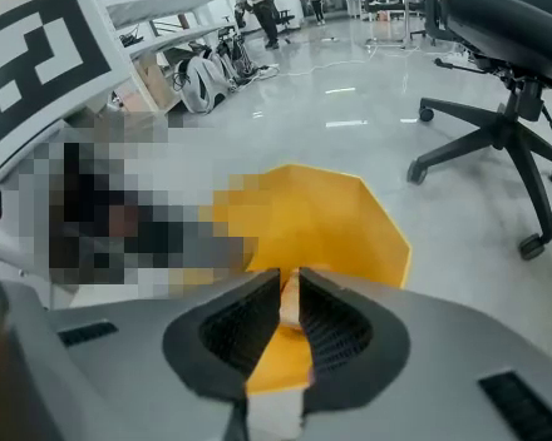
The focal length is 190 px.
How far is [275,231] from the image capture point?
0.32 meters

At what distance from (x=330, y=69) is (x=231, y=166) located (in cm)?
118.5

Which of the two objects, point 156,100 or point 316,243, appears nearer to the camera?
point 316,243

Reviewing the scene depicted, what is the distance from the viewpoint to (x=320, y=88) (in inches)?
38.61

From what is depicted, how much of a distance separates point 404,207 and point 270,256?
377 millimetres

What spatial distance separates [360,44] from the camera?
56.81 inches

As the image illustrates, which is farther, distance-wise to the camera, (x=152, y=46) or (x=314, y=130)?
(x=152, y=46)

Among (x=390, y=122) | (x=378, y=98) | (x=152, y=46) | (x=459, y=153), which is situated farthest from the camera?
(x=152, y=46)

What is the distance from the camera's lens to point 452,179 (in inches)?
16.87

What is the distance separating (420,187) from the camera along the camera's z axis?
0.46 metres

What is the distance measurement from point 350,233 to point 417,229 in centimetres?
27.8

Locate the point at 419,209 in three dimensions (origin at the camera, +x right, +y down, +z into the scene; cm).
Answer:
(38.0, -1.3, 42.9)

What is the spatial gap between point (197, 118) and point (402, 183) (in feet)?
4.63

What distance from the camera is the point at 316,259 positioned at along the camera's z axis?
16.48 inches

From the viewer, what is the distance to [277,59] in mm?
1753

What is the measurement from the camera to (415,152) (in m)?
0.52

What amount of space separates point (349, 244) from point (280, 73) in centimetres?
174.0

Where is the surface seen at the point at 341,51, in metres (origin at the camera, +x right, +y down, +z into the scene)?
(0.676, -1.714, 1.390)

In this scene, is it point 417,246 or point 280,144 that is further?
point 280,144

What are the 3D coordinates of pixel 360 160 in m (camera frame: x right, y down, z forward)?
(0.286, -0.193, 0.576)

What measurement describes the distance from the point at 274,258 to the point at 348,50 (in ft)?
7.21

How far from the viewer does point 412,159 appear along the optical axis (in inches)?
20.12

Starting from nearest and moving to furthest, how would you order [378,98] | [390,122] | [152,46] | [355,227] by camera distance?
[355,227], [390,122], [378,98], [152,46]
